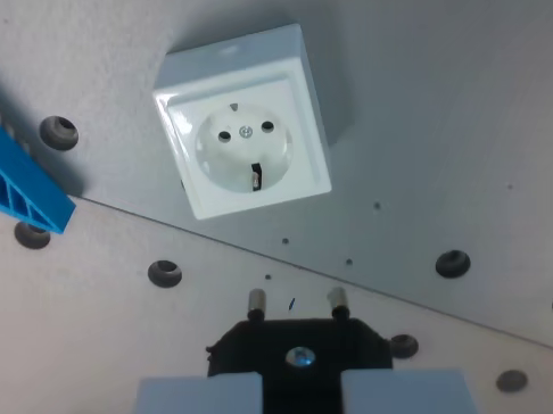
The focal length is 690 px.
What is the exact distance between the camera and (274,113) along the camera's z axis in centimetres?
27.1

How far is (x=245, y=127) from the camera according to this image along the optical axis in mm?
291

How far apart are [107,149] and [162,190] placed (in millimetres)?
32

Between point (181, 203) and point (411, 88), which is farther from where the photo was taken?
point (181, 203)

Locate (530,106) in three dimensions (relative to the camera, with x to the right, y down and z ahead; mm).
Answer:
(116, -46, 321)

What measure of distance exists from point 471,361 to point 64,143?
249 millimetres

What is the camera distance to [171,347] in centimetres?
39.2

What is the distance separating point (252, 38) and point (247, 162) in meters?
0.053

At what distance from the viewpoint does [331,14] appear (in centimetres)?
30.0

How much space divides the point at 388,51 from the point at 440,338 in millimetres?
168

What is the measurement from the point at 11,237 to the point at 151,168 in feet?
0.276

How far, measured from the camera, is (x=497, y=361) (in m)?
0.396

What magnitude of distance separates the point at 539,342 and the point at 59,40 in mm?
295

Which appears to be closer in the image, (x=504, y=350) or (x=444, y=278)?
(x=444, y=278)

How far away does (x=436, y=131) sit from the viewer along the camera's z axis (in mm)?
327

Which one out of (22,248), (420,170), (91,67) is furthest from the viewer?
(22,248)

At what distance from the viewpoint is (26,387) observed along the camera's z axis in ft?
1.340

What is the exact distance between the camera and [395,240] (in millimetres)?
357

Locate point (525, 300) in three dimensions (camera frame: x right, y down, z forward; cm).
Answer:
(13.3, 5.0, 37.5)

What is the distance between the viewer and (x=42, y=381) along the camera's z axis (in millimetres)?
406

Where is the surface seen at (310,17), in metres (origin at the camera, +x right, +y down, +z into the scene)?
(0.014, -0.081, 0.301)

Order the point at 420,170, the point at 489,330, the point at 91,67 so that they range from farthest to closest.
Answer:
the point at 489,330 > the point at 420,170 > the point at 91,67

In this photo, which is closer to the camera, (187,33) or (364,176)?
(187,33)
